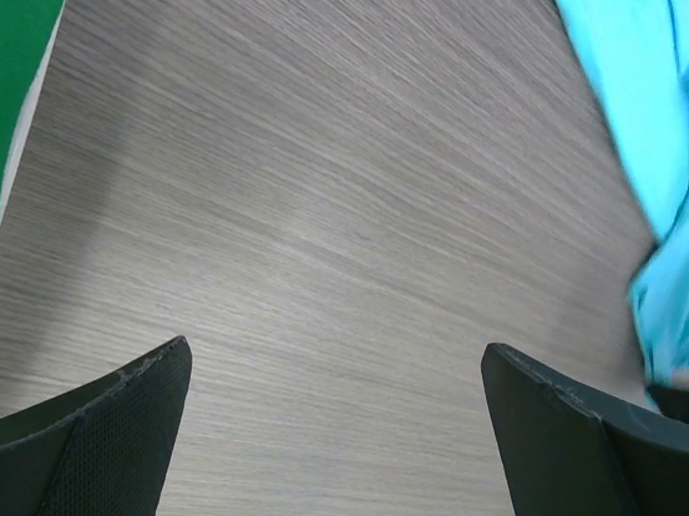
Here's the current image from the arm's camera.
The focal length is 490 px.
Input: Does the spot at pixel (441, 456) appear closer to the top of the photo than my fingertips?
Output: no
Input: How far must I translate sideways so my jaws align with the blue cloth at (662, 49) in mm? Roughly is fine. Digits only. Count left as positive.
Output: -235
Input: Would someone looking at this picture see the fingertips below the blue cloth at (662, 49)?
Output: yes
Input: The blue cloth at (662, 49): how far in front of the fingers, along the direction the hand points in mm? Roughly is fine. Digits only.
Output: 280
